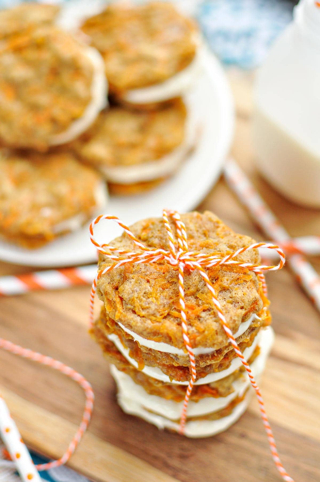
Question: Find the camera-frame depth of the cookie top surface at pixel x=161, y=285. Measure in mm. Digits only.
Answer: 260

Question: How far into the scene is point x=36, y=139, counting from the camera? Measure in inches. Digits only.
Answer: 14.9

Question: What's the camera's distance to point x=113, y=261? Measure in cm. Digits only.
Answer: 26.5

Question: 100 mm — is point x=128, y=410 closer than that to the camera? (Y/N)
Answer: N

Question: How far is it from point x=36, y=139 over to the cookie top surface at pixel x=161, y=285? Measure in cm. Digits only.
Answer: 15.7

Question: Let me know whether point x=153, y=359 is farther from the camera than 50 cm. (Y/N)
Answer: N

